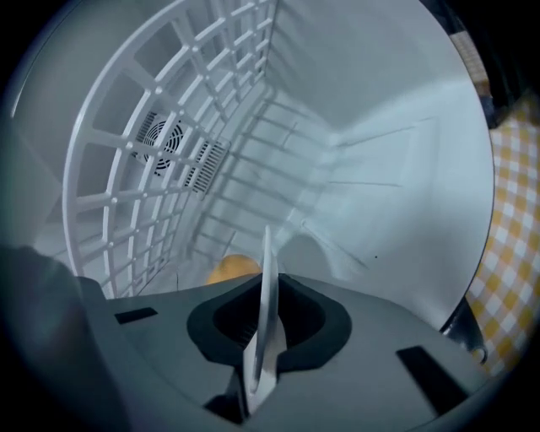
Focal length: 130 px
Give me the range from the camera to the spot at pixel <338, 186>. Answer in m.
That's 0.145 meters.
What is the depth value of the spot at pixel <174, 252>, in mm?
Approximately 200 millimeters.
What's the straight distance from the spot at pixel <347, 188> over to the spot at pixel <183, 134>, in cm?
~24.7 centimeters
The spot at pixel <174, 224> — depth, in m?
It's 0.163 meters away.
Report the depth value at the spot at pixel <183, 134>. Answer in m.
It's 0.160 meters away.
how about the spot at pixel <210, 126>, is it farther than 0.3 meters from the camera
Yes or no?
No
